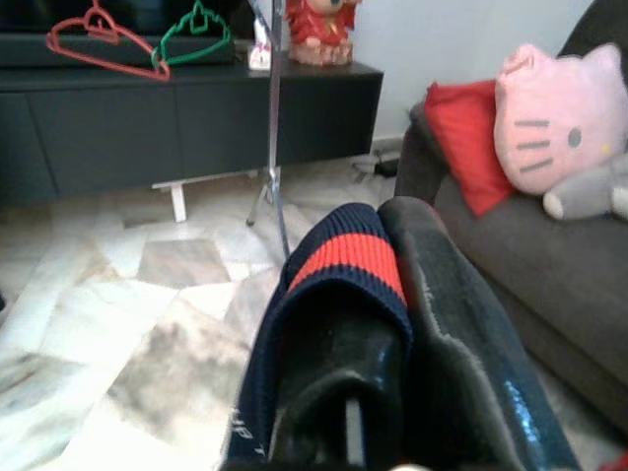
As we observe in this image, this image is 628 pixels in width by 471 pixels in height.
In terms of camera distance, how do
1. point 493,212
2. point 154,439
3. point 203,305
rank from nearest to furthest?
1. point 154,439
2. point 493,212
3. point 203,305

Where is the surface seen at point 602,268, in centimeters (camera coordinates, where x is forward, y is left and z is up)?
(83.5, -60.7, -6.9)

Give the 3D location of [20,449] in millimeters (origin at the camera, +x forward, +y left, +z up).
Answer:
(823, 599, -437)

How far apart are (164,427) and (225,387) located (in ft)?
0.508

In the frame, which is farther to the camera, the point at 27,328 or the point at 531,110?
the point at 27,328

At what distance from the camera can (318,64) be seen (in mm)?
1500

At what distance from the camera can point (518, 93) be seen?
905 millimetres

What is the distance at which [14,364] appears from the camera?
97.5 cm

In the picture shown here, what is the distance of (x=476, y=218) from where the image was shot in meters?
1.063

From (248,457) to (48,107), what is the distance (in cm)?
126.2

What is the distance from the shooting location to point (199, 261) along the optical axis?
52.89 inches

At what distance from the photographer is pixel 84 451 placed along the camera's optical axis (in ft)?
2.714

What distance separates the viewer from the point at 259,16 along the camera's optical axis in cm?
122.5

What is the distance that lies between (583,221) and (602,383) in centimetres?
36.7

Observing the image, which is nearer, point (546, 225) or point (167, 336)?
point (546, 225)

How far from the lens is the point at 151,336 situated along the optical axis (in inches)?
42.40

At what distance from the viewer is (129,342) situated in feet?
3.455

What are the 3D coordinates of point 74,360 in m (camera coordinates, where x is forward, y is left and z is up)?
(0.998, 0.598, -0.312)

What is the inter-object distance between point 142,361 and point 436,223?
3.566 ft

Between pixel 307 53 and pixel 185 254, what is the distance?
861mm

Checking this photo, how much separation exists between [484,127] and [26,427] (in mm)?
1246

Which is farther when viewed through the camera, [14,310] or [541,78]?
[14,310]

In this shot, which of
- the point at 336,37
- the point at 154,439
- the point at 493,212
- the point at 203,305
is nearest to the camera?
the point at 154,439
